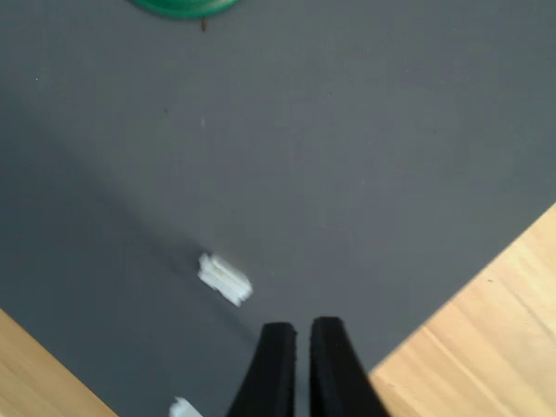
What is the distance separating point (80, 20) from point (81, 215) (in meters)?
0.098

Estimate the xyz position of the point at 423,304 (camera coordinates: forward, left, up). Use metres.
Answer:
(0.320, -0.082, -0.054)

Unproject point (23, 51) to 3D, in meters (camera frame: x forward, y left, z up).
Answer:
(0.282, 0.126, 0.078)

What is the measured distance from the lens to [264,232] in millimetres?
306

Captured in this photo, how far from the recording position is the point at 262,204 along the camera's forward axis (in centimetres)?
30.5

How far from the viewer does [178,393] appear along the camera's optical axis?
0.311m

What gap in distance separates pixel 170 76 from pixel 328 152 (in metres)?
0.091

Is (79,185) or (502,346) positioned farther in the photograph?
(502,346)

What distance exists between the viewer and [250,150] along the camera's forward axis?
0.300 metres

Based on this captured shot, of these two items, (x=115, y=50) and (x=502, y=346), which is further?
(x=502, y=346)

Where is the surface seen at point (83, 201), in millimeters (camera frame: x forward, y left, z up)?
(293, 100, 4)

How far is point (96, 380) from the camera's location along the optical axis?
0.998 ft

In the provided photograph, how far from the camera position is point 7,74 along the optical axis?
282 millimetres

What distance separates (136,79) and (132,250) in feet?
0.291

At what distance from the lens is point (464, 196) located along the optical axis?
0.316 m

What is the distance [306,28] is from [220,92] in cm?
5.6

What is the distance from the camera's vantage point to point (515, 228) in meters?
0.322

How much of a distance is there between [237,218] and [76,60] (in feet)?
0.374

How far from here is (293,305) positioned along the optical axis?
313mm

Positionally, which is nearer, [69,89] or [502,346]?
[69,89]

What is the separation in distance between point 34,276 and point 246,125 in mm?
134
